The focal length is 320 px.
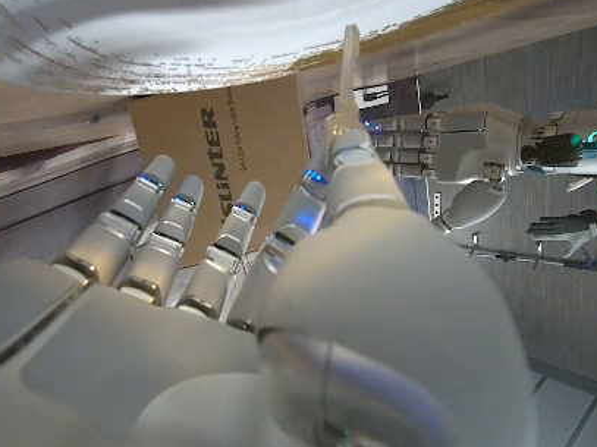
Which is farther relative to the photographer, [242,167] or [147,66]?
[242,167]

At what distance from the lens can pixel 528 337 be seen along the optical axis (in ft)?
6.861

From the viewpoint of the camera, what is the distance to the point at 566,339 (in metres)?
1.967

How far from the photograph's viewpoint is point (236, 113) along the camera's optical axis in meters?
0.273

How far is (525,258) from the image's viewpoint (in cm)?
197.8

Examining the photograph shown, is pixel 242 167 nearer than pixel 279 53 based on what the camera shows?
No

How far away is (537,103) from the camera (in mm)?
1813

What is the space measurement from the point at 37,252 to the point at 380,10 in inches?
25.03

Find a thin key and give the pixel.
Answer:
(349, 68)

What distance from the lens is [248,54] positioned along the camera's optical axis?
19.8 centimetres

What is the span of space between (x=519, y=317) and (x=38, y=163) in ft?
7.790

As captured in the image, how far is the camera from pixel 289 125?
283 millimetres

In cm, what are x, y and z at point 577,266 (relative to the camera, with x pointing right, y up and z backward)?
(128.5, -19.0, -183.8)

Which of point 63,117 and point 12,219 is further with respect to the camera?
point 12,219

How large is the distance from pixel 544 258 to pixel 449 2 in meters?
2.079

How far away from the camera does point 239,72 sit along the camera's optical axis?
21.2cm

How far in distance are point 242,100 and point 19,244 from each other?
522 millimetres

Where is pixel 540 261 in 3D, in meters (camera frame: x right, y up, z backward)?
(1.195, -0.183, -1.934)
